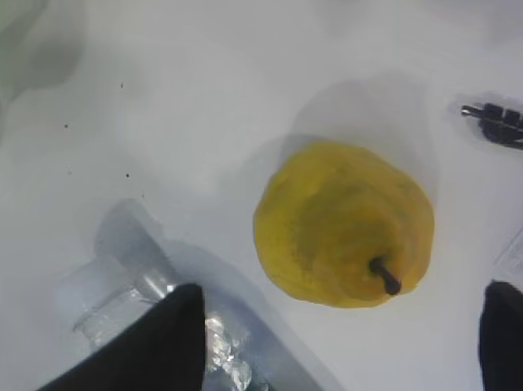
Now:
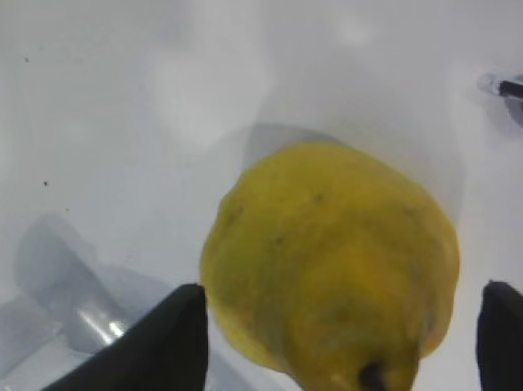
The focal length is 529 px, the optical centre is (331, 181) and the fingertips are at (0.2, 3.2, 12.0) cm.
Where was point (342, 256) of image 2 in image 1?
[358, 199]
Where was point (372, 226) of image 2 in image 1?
[376, 188]
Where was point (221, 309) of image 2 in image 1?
[272, 247]
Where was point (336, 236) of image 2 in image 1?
[354, 189]
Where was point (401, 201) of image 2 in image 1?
[395, 179]
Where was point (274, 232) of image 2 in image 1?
[311, 190]
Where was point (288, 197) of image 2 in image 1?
[320, 170]
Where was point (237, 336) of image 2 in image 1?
[282, 265]
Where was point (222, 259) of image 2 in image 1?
[274, 212]
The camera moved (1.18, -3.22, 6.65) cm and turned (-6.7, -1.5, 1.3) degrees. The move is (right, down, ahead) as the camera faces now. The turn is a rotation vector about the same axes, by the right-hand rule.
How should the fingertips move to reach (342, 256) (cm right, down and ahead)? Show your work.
In image 1: (358, 199)
Lens distortion: small
Corrected for the turn = (358, 199) rotated by (6.7, 1.5, -1.3) degrees = (372, 136)
Parallax in y = 136 - 256 = -120 px
Pixels from centre = 136 - 181 = -45 px
Depth = (focal length * move down - pixels from centre * move ahead) / parallax = (529 * (-3.22) - (-45) * 6.65) / (-120) = (-1703.38 - (-299.25)) / (-120) = -1404.13 / (-120) = 11.7 cm
Right of the camera = (x - centre x) * depth / focal length = (342 - 331) * 11.7 / 529 = 0.2 cm
Down from the camera = (y - centre y) * depth / focal length = (256 - 181) * 11.7 / 529 = 1.7 cm
From the fingertips = (right, down, depth) - fingertips = (0.2, 1.7, 11.7) - (0.2, 3.2, 12.0) = (0.0, -1.5, -0.3) cm
Between the fingers? maybe
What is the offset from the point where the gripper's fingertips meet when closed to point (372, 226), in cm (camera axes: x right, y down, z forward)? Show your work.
In image 1: (376, 188)
Lens distortion: small
Corrected for the turn = (376, 188) rotated by (6.7, 1.5, -1.3) degrees = (390, 125)
Parallax in y = 125 - 226 = -101 px
Pixels from centre = 125 - 181 = -56 px
Depth = (focal length * move down - pixels from centre * move ahead) / parallax = (529 * (-3.22) - (-56) * 6.65) / (-101) = (-1703.38 - (-372.4)) / (-101) = -1330.98 / (-101) = 13.2 cm
Right of the camera = (x - centre x) * depth / focal length = (372 - 331) * 13.2 / 529 = 1.0 cm
Down from the camera = (y - centre y) * depth / focal length = (226 - 181) * 13.2 / 529 = 1.1 cm
From the fingertips = (right, down, depth) - fingertips = (1.0, 1.1, 13.2) - (0.2, 3.2, 12.0) = (0.8, -2.1, 1.2) cm
Between the fingers? no
